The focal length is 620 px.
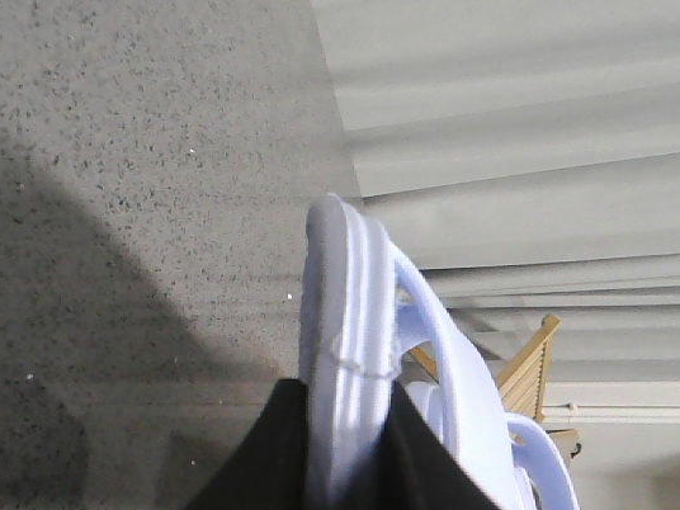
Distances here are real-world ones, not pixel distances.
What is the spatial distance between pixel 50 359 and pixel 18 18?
0.115m

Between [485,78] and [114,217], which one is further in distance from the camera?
[485,78]

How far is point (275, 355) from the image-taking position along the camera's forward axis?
457mm

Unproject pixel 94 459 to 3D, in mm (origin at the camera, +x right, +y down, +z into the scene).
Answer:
(-93, 77, 239)

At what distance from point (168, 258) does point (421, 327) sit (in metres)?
0.175

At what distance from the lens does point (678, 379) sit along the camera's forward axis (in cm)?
122.9

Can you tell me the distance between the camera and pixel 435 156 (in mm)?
788

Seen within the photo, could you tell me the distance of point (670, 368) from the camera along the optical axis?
1197 mm

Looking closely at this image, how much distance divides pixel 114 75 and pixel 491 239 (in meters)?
0.731

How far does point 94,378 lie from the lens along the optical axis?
0.792ft

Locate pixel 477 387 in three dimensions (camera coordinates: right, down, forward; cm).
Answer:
(3.3, 3.2, 15.2)

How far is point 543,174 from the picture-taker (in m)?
0.801

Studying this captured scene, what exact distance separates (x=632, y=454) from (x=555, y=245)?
0.968 meters

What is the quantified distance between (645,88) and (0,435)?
68.8cm

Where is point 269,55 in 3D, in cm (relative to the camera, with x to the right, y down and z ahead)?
(-5.3, -15.1, 47.3)

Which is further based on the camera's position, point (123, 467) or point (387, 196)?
point (387, 196)

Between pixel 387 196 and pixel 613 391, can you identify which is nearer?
pixel 387 196

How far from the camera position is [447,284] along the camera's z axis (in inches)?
41.04

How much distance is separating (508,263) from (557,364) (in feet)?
1.248

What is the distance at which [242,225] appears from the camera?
40.2cm

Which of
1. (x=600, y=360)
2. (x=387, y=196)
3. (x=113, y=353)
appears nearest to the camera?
(x=113, y=353)

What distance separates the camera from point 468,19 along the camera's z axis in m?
0.623

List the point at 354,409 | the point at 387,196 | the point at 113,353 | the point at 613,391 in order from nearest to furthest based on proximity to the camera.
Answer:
the point at 354,409
the point at 113,353
the point at 387,196
the point at 613,391
